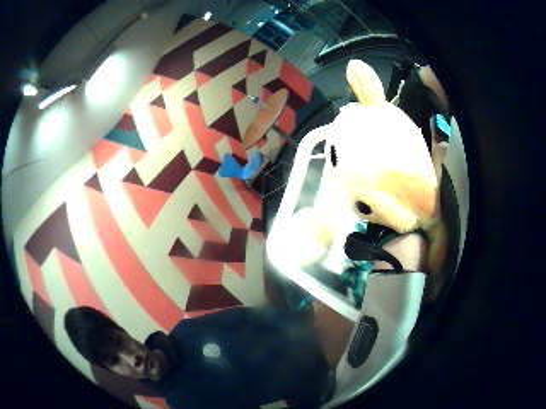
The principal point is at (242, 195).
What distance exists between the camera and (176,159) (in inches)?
74.12

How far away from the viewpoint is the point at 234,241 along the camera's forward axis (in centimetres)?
175.7

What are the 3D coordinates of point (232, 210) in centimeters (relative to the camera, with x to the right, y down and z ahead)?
(-14.8, 23.9, 209.4)

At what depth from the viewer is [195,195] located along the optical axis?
181.2 centimetres

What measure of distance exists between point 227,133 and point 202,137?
0.453 metres

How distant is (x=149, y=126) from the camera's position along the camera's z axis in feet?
5.207

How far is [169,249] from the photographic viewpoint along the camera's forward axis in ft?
3.833

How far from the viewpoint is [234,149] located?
92.39 inches

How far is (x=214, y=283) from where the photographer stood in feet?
3.927

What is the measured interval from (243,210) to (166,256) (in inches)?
55.88

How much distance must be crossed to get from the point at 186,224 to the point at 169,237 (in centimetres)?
27.6

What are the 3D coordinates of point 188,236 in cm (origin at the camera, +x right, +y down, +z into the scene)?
(-61.0, 46.3, 140.2)

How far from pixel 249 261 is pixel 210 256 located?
57.7cm

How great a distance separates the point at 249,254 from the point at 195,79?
2915mm

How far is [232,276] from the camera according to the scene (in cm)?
138.4

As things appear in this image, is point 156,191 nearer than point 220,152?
Yes

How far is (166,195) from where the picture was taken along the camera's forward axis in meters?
1.517

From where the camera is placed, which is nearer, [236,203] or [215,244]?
[215,244]

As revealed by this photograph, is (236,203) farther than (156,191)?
Yes

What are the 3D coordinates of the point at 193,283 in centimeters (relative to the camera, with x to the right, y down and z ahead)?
(-46.9, 85.7, 107.8)

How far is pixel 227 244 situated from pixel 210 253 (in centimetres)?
28.3
